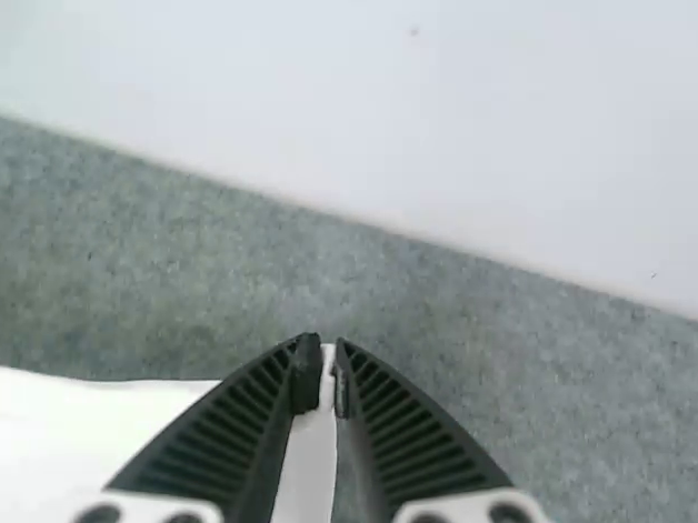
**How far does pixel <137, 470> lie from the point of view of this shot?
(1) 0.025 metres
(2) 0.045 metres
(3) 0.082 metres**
3

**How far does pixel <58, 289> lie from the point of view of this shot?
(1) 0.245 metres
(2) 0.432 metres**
1

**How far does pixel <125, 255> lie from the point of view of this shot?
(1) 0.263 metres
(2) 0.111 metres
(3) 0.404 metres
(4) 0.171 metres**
1

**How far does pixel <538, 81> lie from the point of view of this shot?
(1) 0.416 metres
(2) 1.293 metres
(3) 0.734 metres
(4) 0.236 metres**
4

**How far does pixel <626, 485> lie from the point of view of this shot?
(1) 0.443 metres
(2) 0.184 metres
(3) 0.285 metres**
3

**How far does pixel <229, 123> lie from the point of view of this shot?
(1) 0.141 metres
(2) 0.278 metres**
2

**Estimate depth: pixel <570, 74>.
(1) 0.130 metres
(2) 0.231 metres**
2

